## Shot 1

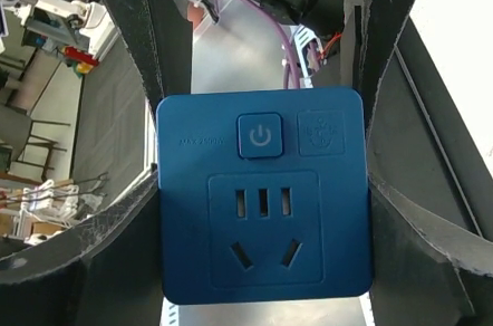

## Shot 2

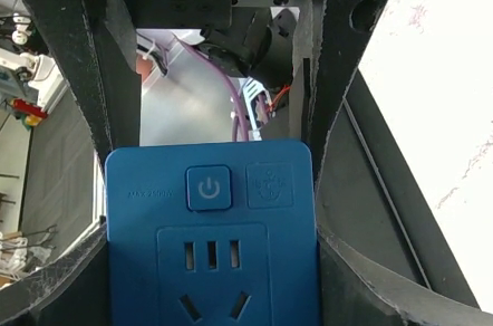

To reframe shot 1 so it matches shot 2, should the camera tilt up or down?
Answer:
up
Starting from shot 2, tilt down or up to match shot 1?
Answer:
down
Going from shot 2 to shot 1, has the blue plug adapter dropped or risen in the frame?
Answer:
risen
